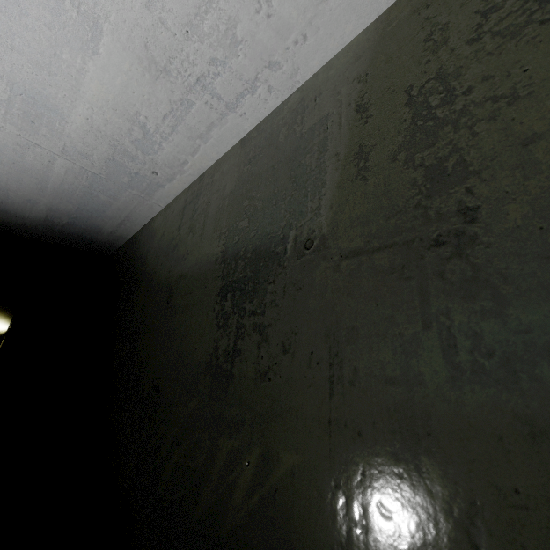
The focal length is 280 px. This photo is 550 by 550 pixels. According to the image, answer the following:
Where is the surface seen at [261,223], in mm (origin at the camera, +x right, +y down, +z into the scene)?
(-58, -227, 1235)

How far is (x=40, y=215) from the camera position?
103 inches

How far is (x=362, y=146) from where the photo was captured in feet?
3.13

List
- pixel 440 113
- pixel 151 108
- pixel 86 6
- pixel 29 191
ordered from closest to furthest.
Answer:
pixel 440 113
pixel 86 6
pixel 151 108
pixel 29 191

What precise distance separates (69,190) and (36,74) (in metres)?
1.00

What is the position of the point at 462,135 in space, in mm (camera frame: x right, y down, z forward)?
(475, -354, 714)

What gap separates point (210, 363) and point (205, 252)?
24.7 inches

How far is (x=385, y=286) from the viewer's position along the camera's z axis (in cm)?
73

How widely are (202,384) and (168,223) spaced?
1400 mm

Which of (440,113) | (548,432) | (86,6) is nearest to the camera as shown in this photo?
(548,432)

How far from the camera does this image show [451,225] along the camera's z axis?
0.66 metres

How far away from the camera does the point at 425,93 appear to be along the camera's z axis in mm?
838

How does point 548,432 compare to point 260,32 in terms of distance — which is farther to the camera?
point 260,32

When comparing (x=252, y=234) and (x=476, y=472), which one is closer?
(x=476, y=472)

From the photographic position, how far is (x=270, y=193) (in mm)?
1265

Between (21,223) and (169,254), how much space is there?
6.52 feet

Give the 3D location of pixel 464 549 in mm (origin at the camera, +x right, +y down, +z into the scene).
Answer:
(319, 463, 470)

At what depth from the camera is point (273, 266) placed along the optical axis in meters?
1.08

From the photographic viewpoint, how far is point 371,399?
66 cm

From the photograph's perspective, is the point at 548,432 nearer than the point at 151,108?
Yes

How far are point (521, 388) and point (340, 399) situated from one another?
1.21 ft

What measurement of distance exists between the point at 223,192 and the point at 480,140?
4.05 feet

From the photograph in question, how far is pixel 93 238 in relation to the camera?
2.97 m
